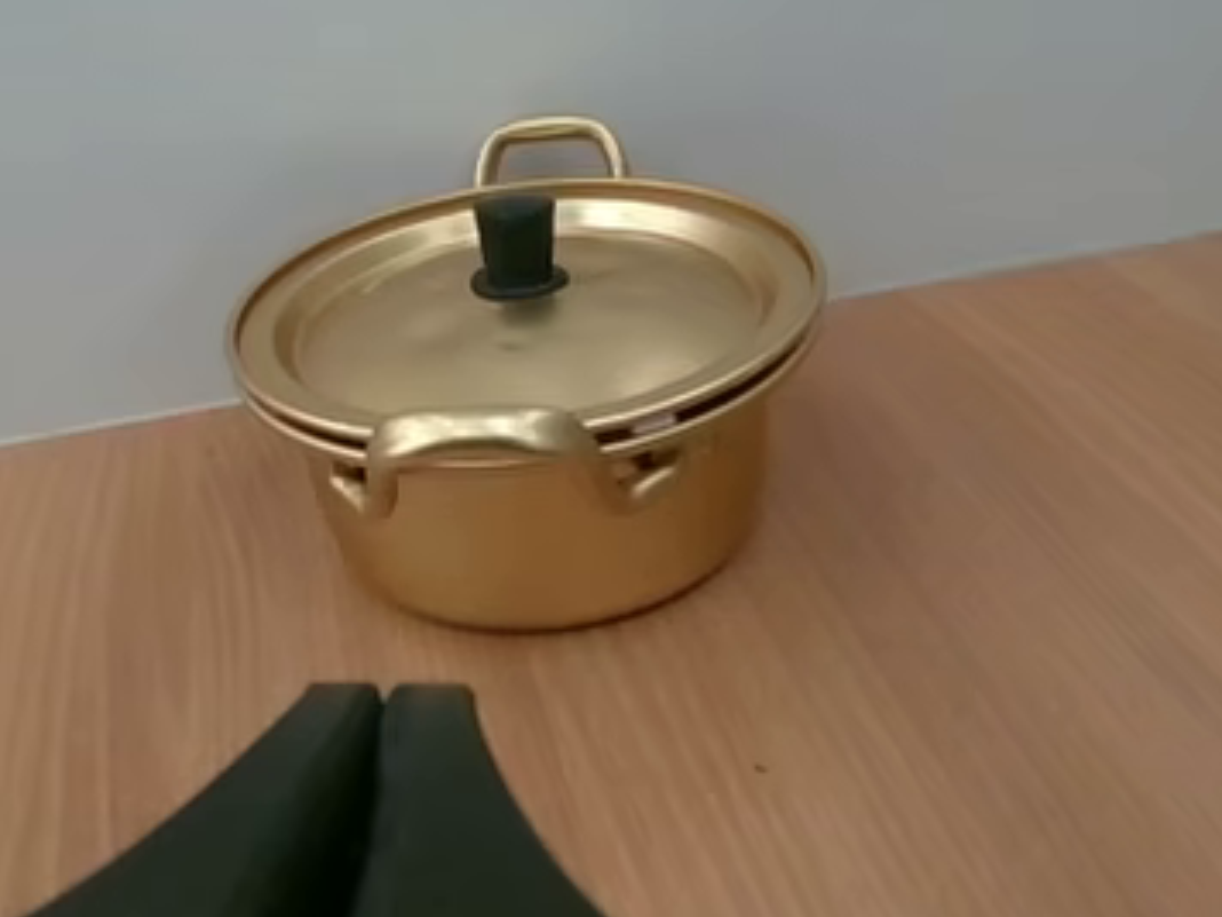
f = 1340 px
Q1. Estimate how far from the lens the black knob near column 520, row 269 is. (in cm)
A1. Its depth is about 37.2 centimeters.

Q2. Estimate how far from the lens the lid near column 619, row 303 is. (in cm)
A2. Its depth is about 36.8 centimeters.

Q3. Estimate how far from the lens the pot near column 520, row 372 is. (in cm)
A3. Its depth is about 34.2 centimeters.

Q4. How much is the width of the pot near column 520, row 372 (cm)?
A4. Best guess: 16.1 centimeters.

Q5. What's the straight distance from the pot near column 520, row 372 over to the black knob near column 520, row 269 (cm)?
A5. Around 4.2 centimeters.

